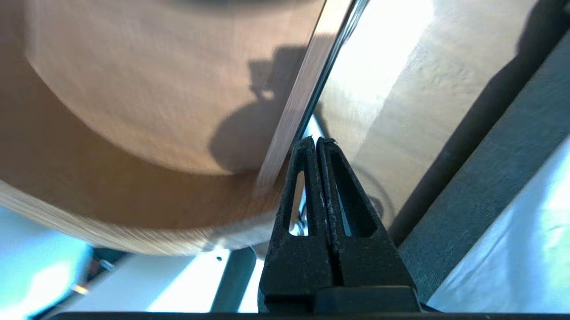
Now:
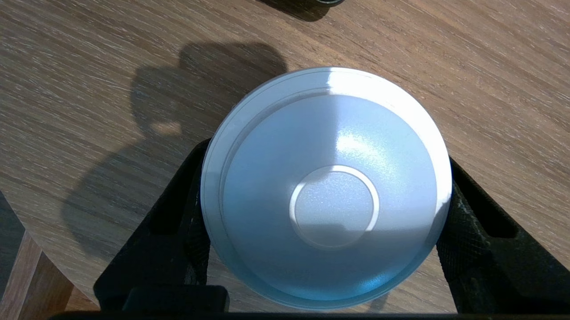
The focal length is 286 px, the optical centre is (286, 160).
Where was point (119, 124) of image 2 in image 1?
out of view
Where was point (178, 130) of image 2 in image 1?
out of view
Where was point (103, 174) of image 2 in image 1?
out of view
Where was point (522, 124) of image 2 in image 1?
out of view
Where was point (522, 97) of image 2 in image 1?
out of view
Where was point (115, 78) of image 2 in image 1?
out of view
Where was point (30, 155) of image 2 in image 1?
out of view
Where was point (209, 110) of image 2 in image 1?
out of view
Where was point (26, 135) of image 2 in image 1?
out of view
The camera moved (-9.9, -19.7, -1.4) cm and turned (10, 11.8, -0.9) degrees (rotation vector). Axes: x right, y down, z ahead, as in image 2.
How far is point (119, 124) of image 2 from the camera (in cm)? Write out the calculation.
In image 1: out of view, so can't triangulate
Depth ≈ 13.2 cm
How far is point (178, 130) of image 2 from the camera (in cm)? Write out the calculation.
In image 1: out of view, so can't triangulate
Depth ≈ 13.3 cm
